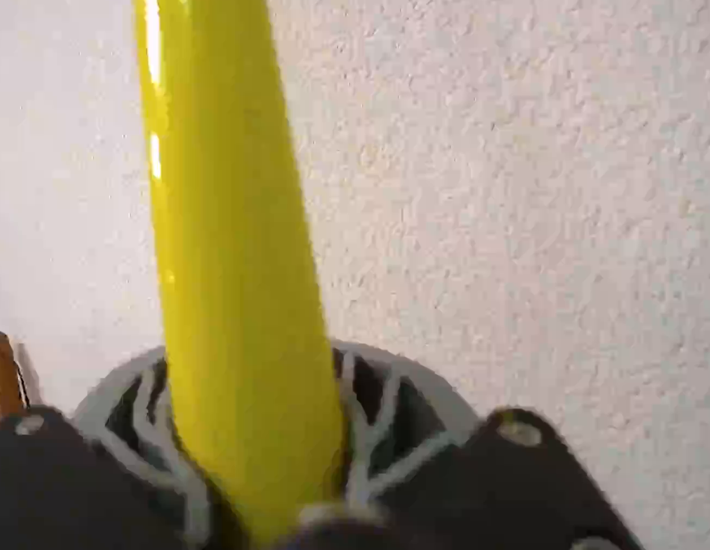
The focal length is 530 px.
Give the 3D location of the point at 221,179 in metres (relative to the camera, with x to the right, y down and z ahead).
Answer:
(-0.021, -0.015, 0.082)

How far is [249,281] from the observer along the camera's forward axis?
0.265 ft

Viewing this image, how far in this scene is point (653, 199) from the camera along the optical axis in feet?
0.560

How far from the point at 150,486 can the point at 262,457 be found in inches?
0.64

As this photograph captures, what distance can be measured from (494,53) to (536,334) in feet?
0.340

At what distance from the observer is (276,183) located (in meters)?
0.085

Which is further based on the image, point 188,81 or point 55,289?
point 55,289

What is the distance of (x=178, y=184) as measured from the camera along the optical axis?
3.27 inches

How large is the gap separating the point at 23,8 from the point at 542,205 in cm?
50.1

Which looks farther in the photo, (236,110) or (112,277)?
(112,277)

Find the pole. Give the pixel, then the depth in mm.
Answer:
(209,98), 83 mm

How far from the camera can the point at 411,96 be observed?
211 mm

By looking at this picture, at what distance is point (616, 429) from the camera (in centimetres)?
19.1

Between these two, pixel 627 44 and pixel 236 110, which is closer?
pixel 236 110

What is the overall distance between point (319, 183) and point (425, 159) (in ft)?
0.184

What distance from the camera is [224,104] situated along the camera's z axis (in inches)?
3.27

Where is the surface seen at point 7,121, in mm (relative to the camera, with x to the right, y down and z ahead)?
(-355, -149, 473)

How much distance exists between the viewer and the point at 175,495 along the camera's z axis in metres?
0.071
